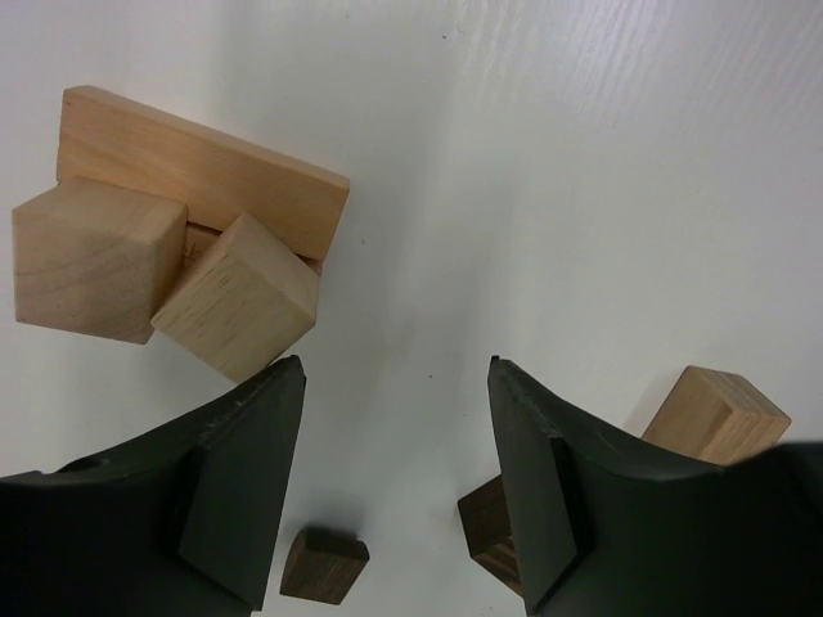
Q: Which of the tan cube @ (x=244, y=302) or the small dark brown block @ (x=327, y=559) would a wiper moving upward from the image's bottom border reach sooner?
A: the small dark brown block
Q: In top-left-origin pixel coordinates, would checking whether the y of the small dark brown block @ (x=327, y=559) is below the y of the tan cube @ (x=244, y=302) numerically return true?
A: no
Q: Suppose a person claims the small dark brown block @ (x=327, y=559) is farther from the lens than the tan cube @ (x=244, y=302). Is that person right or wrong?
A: right
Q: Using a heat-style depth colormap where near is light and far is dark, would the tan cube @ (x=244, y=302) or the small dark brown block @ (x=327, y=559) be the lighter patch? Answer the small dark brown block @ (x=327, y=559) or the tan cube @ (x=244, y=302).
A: the tan cube
